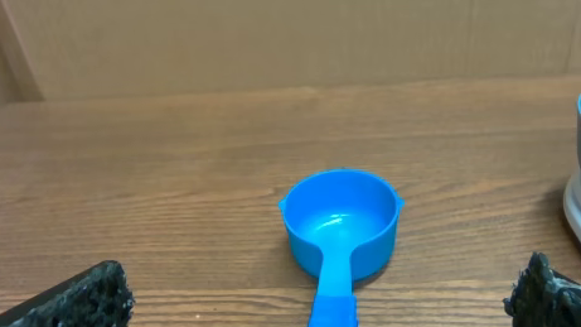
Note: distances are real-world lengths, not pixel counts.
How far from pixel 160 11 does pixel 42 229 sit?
32.4 centimetres

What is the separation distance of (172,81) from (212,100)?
0.079 meters

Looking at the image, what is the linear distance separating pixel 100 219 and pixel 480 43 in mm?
518

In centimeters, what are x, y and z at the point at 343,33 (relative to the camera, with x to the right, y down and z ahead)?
(7.5, -18.3, 56.5)

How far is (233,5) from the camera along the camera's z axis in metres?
0.561

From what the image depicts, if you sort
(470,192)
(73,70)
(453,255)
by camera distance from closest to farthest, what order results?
1. (453,255)
2. (470,192)
3. (73,70)

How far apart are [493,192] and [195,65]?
448 mm

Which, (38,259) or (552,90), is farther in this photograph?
(552,90)

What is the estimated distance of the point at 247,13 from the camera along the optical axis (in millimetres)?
565

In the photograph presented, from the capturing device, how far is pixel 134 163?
48.7 cm

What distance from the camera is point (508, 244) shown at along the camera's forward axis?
0.307m

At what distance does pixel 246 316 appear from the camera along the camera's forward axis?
0.292 m

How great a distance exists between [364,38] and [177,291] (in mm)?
411

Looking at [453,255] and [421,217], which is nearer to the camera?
[453,255]

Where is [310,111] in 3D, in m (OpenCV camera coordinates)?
(0.028, -0.069, 0.542)

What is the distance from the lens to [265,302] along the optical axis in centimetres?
29.8

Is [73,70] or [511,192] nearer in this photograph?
[511,192]

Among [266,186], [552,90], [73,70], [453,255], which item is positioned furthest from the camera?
[73,70]

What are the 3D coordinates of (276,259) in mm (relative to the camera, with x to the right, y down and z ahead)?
(-10, 75, 331)

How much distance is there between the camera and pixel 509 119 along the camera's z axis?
0.459 metres

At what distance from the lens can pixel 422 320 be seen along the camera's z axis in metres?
0.267

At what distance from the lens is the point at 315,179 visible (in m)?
0.335

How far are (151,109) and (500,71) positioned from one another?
51.3 centimetres
